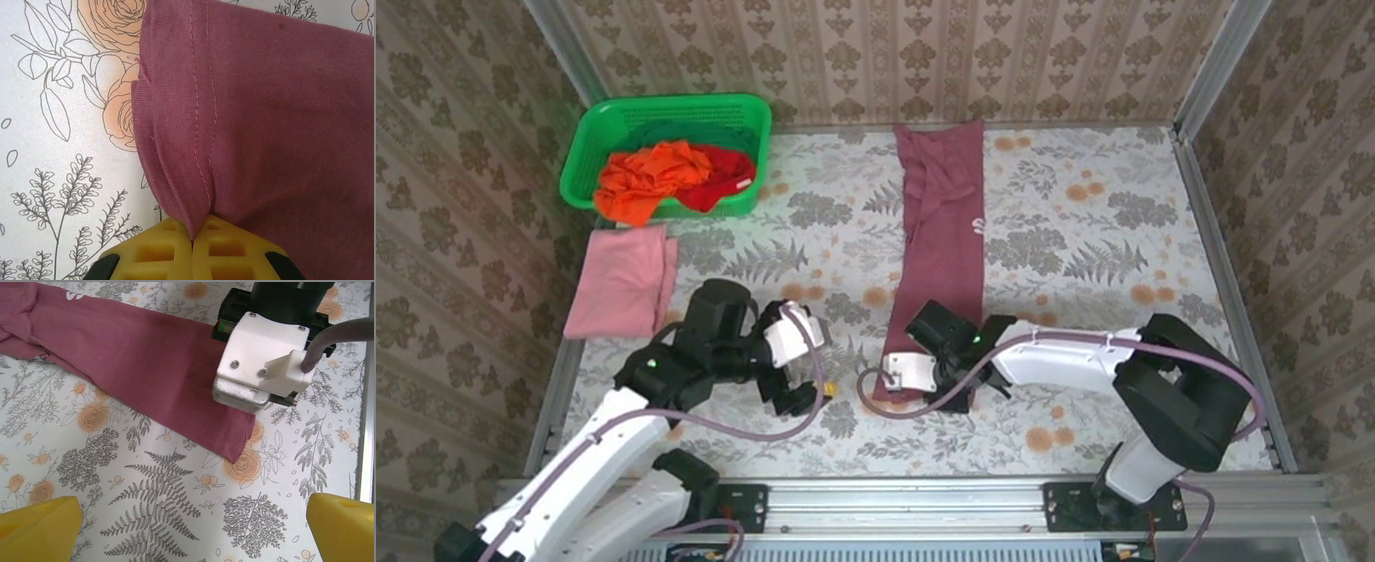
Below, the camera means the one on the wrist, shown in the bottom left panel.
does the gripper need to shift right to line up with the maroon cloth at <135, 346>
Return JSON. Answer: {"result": false}
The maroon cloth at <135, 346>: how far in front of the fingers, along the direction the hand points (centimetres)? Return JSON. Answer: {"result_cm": 27.3}
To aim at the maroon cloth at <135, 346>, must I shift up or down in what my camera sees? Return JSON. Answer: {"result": "up"}
